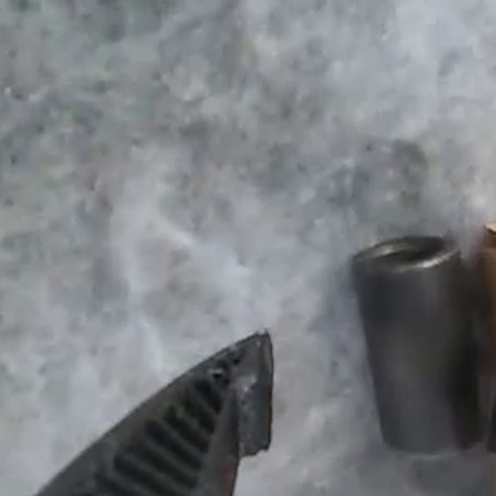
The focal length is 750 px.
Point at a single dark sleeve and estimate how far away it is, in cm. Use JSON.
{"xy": [418, 342], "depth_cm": 12.8}
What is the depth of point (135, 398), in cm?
12.8
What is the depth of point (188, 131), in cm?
12.2
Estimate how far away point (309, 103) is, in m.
0.13
